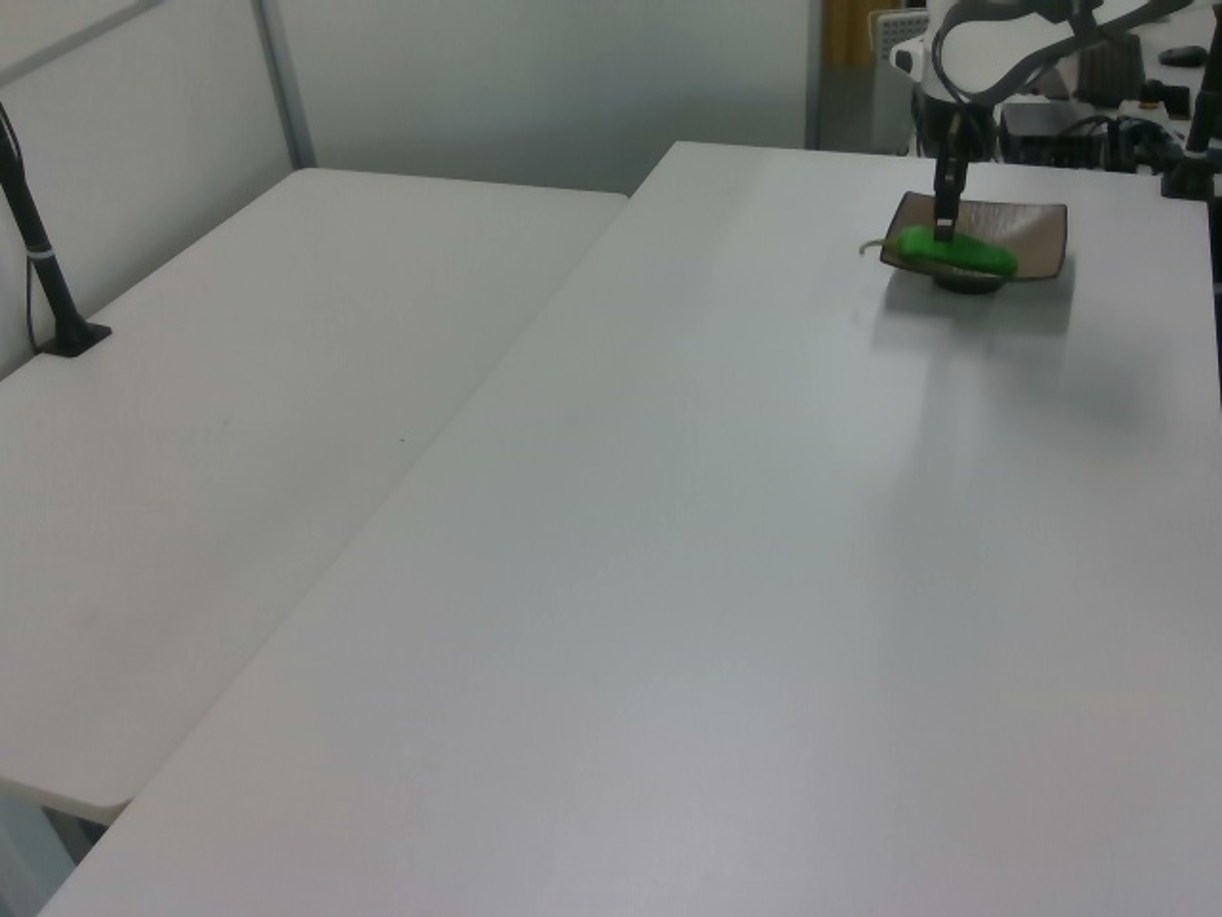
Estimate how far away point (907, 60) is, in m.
1.289
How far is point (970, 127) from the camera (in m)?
1.276
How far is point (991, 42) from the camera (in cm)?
107.7
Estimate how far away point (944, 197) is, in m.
1.310
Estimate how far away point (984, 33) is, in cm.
107.9
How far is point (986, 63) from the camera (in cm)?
108.9
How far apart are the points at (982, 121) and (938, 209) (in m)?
0.104
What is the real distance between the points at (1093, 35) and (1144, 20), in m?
0.044
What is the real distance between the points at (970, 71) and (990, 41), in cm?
3.4
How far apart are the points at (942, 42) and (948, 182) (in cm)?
20.4
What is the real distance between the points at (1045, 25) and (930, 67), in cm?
21.3
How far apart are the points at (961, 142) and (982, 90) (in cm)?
17.9
